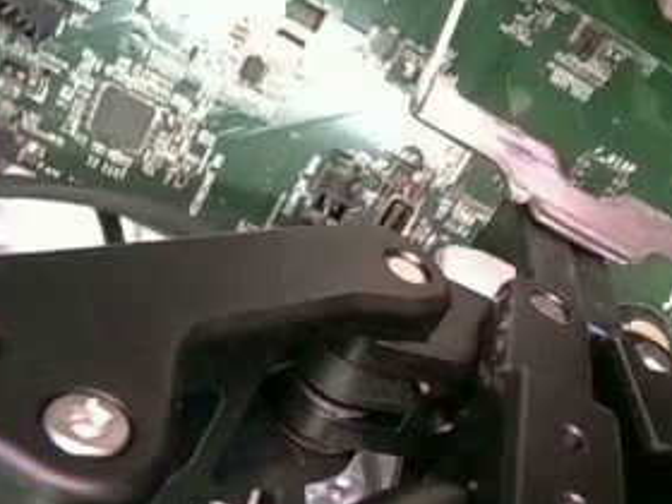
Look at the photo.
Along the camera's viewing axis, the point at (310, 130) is 20.7 centimeters out.
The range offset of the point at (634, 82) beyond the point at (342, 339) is 8.1 centimeters.
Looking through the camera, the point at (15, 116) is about 21.4 centimeters away.
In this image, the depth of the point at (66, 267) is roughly 8.7 centimeters.
